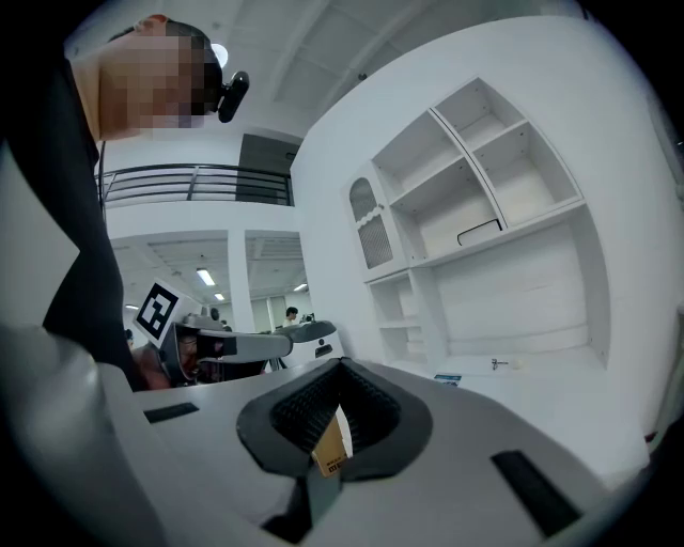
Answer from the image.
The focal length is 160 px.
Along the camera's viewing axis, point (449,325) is 29.8 inches out.
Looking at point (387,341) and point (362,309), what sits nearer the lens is point (387,341).
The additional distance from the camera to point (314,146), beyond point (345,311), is 14.4 inches.
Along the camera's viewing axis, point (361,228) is 35.4 inches out.
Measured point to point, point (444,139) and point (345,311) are 59.3 inches apart.
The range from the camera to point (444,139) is 25.7 inches.
